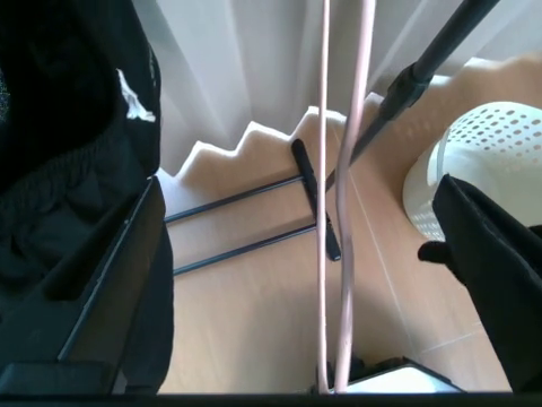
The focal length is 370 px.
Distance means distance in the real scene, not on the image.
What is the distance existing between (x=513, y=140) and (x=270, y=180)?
2.379 ft

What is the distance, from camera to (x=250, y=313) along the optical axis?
1.141 meters

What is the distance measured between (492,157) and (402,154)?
27.1cm

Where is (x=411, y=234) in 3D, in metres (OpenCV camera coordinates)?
(0.451, 0.100, 1.185)

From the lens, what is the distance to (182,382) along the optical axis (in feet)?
3.633

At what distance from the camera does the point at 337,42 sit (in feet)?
2.731

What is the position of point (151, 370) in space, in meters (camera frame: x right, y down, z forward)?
(-0.142, 0.197, 0.435)

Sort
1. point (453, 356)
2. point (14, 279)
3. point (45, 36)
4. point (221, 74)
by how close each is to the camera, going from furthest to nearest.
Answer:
point (453, 356) → point (221, 74) → point (45, 36) → point (14, 279)

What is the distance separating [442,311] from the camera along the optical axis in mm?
1149

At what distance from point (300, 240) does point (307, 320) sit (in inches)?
9.79

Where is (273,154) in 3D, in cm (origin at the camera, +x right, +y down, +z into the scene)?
(0.7, -16.2, 121.8)

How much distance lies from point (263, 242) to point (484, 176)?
2.440ft

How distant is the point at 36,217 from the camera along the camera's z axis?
0.613 feet

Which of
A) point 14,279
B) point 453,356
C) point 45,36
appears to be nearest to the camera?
point 14,279

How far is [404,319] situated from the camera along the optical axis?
3.754 ft

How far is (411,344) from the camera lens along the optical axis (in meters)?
1.132

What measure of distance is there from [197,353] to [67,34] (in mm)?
1071

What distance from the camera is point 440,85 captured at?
4.150 ft

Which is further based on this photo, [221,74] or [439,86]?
[439,86]

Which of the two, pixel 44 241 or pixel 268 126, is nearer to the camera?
pixel 44 241

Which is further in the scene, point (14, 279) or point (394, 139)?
point (394, 139)

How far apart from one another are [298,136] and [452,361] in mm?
855

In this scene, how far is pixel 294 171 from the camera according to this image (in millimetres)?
1209
